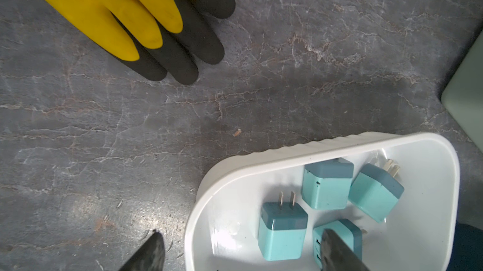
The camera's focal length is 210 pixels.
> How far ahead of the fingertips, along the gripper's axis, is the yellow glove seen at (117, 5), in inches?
About 3.9 in.
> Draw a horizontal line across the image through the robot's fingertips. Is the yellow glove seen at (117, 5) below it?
No.
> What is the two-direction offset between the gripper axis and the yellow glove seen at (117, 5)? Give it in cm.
Go 8.1 cm to the left and 9.4 cm up.
